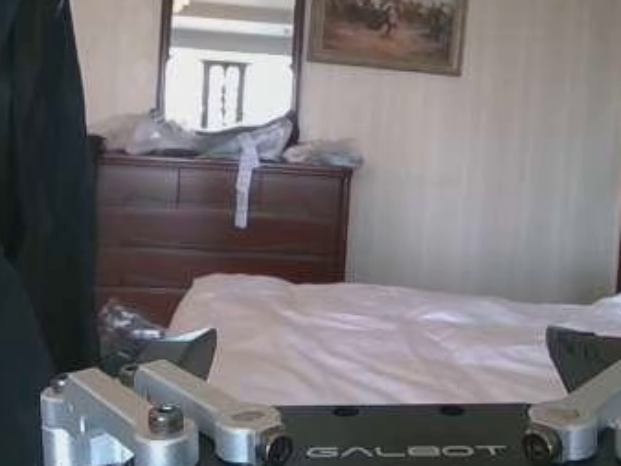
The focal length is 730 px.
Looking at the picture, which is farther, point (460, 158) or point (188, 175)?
point (460, 158)

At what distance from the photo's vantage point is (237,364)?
116.5 centimetres

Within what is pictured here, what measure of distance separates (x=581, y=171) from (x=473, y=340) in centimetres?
278.6

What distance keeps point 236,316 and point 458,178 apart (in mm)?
2589

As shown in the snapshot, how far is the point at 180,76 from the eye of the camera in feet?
11.83

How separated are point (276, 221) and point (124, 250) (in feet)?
2.24

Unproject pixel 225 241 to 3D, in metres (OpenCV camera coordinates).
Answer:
(-0.378, 0.032, 3.279)

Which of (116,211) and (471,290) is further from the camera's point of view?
(471,290)

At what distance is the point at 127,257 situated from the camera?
3263 mm

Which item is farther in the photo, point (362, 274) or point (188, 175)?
point (362, 274)

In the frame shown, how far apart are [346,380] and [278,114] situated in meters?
2.57

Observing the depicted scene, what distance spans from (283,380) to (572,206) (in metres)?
3.18

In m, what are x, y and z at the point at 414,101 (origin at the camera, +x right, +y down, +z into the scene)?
(0.551, -0.697, 3.776)

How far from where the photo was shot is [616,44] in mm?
3823

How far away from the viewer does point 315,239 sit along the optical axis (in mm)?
3314

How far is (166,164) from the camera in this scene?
323.0 cm

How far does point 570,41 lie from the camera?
3.80 m

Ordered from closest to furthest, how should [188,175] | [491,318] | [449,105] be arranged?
[491,318] → [188,175] → [449,105]

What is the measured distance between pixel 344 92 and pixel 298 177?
702 mm

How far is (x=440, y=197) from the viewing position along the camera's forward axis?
151.41 inches

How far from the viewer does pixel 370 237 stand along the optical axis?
12.598 ft

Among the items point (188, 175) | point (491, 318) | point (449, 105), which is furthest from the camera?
point (449, 105)

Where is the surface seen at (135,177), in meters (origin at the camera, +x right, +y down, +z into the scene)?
(-0.771, -0.252, 3.234)
